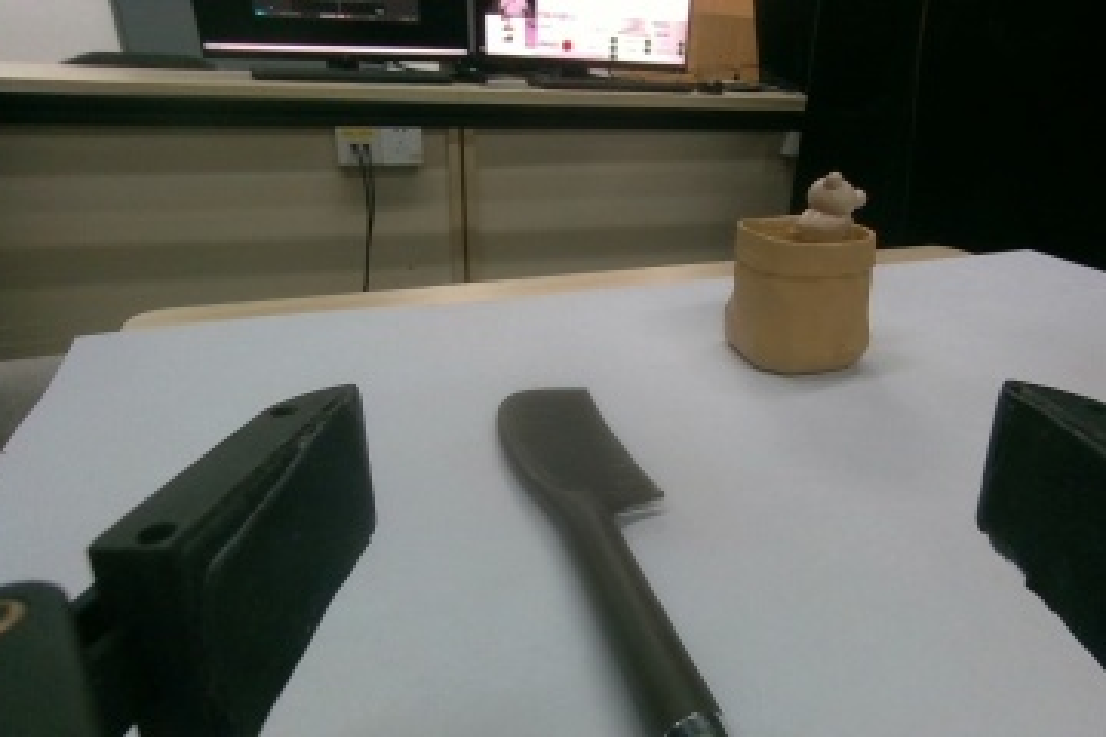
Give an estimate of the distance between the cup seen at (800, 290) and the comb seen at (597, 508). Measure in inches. Around 7.1 in.
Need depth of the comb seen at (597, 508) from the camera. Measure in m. Around 0.248 m.
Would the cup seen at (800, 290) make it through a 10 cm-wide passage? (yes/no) Yes.
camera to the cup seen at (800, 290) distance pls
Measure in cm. Around 35.9 cm.
